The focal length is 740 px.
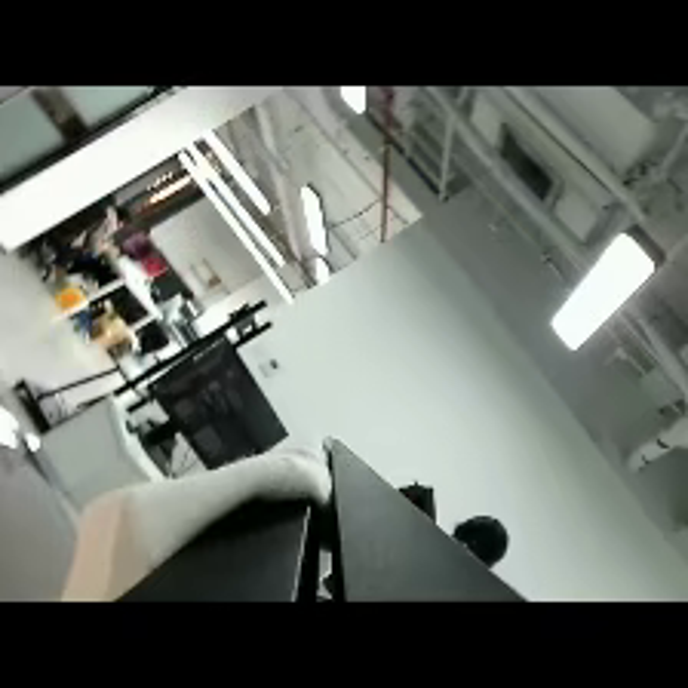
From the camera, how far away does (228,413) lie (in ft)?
8.866

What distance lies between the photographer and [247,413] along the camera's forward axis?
8.954 ft

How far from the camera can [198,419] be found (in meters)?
2.664

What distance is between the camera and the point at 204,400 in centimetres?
265.9

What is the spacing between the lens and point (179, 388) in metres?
2.617

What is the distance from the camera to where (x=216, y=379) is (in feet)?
8.720

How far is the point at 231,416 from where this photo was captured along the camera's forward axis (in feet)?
8.892
